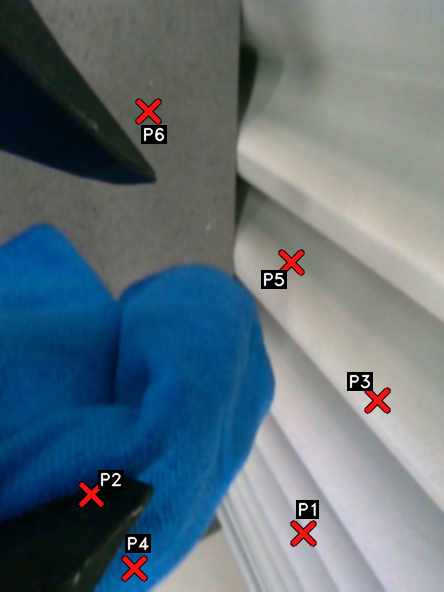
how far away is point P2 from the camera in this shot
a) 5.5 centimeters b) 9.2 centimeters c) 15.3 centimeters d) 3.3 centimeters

b)

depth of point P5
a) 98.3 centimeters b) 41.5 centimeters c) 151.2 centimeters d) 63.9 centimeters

b)

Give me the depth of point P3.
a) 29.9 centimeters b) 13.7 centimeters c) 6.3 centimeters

a)

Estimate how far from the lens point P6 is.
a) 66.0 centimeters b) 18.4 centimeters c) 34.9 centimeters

c)

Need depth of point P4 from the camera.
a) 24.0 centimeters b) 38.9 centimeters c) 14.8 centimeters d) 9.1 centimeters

d)

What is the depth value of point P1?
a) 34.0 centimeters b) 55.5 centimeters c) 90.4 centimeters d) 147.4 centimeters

b)

